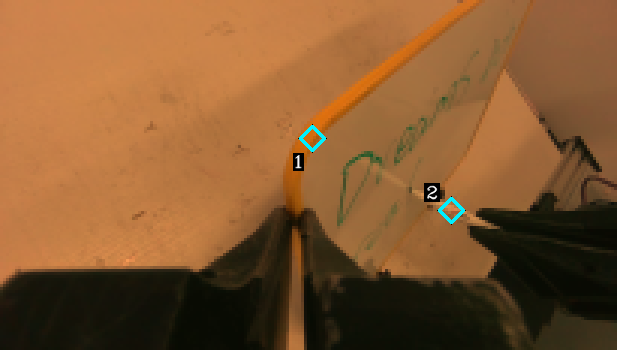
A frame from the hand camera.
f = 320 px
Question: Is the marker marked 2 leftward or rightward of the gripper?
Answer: right

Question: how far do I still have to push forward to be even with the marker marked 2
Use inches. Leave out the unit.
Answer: 3.0

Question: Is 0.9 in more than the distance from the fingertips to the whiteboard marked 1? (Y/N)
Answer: N

